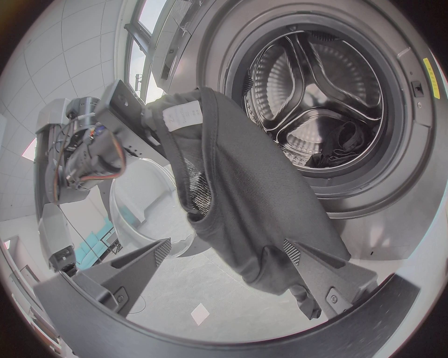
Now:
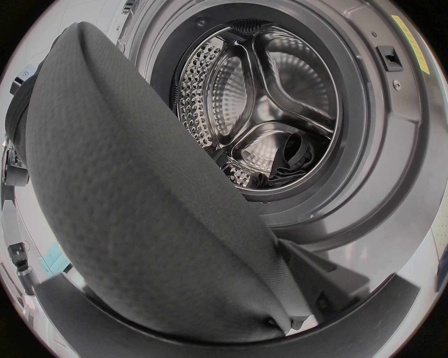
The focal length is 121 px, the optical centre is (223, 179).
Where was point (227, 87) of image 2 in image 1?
[272, 74]
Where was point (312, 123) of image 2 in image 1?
[353, 110]
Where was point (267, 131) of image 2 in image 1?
[313, 116]
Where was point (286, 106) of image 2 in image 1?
[331, 94]
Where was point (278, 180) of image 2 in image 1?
[337, 159]
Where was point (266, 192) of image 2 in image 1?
[326, 170]
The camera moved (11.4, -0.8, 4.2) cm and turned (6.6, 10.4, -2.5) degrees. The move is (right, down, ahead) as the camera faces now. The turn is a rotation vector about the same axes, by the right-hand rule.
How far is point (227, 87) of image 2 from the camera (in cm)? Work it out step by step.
In image 1: (272, 74)
Lens distortion: too large to triangulate
Depth by eye ≈ 37.8 cm
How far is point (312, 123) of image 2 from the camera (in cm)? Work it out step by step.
In image 1: (353, 110)
Lens distortion: too large to triangulate
Depth by eye ≈ 28.2 cm
